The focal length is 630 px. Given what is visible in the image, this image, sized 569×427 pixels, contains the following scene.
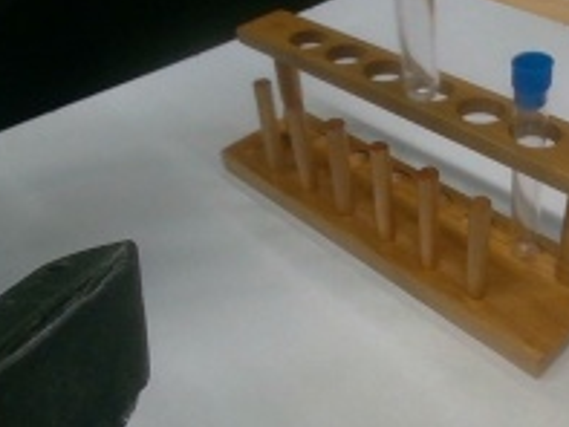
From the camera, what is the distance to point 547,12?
1.908ft

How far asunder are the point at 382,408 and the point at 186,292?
12.6 centimetres

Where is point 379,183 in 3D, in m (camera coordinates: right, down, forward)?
(0.047, -0.015, 0.301)

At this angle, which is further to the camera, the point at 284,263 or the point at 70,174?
the point at 70,174

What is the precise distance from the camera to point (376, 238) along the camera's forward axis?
329 millimetres

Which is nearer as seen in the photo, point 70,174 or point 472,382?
point 472,382

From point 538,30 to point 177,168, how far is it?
0.327 m

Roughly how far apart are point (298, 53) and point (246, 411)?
0.620ft

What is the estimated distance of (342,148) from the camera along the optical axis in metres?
0.317

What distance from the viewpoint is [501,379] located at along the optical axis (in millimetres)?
266

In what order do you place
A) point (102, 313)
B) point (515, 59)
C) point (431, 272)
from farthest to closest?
1. point (431, 272)
2. point (515, 59)
3. point (102, 313)

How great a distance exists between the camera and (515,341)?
0.264 metres

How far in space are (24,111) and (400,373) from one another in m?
0.898

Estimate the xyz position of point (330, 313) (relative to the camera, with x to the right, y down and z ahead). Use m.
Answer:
(0.024, 0.050, 0.314)

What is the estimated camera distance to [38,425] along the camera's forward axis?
6.8 cm

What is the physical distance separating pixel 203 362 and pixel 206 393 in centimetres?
1.8

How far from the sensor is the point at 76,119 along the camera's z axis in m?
0.500

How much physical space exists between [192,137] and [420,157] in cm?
16.3

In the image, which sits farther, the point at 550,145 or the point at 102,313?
the point at 550,145

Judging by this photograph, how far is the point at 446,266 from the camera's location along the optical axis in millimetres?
305

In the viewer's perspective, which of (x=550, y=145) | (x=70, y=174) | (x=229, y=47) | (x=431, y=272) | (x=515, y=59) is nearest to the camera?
(x=515, y=59)

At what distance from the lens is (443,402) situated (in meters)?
0.263

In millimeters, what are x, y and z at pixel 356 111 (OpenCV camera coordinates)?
(54, -74, 454)
